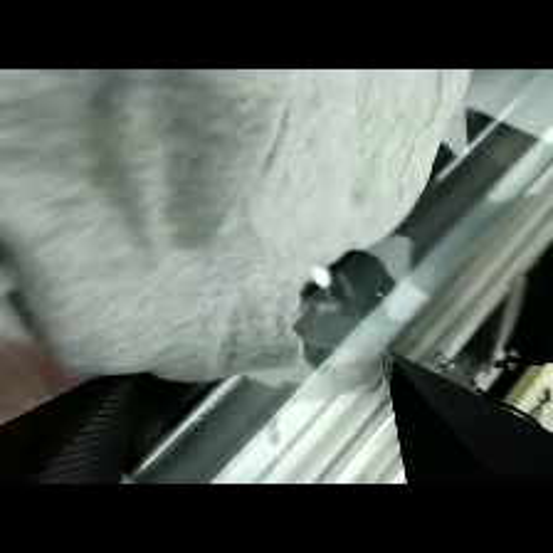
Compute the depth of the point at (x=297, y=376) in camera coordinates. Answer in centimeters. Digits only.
28.7
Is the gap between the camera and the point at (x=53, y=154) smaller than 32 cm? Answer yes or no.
Yes.
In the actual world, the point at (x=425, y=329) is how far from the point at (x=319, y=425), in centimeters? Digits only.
10.7
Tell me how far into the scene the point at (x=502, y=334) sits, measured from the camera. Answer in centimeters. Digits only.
48.4
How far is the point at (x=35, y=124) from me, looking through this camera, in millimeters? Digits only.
129
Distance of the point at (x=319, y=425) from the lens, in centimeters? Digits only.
32.9
